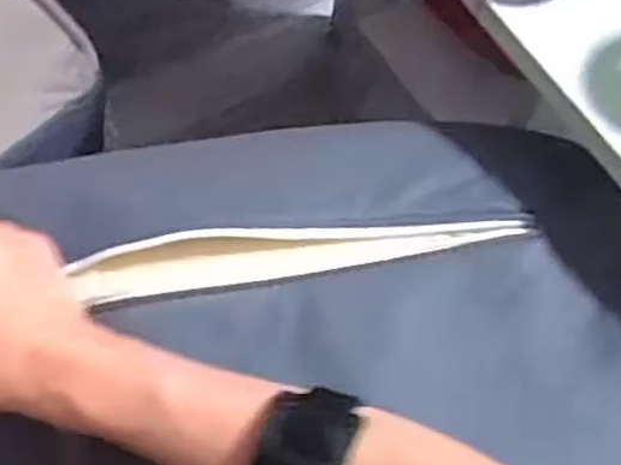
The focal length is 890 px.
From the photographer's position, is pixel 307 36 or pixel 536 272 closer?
pixel 536 272

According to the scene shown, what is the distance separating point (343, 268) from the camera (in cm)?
43.1

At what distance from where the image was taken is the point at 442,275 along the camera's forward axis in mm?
434

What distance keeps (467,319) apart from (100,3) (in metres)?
0.965

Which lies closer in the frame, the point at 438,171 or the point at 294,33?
the point at 438,171

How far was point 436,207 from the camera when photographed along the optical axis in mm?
452

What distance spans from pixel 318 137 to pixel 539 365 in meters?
0.164

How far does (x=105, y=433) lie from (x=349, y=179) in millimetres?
182

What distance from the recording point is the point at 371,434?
338 mm

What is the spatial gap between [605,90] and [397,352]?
16.6 cm

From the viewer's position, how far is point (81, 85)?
0.583 meters

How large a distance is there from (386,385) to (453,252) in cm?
7.4

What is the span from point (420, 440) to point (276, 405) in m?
0.057

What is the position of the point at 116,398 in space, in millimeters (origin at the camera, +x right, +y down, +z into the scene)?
(-76, 65, 345)

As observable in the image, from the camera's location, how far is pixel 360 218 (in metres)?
0.444

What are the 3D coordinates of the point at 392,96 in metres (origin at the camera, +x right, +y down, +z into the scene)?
(0.087, -0.144, 0.954)

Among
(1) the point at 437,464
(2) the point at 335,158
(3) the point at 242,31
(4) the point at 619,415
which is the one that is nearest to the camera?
(1) the point at 437,464

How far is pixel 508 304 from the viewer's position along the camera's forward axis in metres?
0.422

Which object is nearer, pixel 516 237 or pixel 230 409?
pixel 230 409

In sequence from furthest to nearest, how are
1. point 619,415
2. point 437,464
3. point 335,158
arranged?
1. point 335,158
2. point 619,415
3. point 437,464

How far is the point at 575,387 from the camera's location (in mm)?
412

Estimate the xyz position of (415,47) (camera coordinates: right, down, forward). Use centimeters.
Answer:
(9.4, -16.5, 80.8)

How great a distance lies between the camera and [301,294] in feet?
1.400
